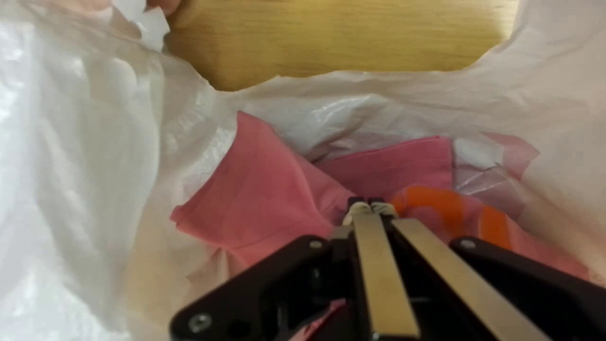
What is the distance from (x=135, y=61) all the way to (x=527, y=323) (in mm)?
224

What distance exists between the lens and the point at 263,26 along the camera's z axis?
22.1cm

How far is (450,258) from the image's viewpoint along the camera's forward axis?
10.5 centimetres

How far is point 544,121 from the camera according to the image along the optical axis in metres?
0.21

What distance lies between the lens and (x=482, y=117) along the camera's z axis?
21.8 cm

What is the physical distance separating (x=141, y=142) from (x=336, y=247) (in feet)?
0.49

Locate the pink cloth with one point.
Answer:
(265,189)

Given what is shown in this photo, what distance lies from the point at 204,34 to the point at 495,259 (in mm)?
209

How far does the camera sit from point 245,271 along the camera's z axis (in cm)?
10.4

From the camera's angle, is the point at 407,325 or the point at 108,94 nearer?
the point at 407,325

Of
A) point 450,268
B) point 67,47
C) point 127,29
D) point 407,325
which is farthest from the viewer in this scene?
point 127,29

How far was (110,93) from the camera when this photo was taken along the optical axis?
20.5 centimetres

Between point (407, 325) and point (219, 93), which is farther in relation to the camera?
point (219, 93)

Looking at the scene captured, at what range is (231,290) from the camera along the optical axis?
94 millimetres

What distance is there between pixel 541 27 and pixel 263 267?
0.20 m

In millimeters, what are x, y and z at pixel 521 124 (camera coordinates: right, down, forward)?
(132, -29, 212)

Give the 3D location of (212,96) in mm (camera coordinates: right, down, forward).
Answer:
(-63, -52, 239)

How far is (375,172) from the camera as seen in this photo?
224 millimetres
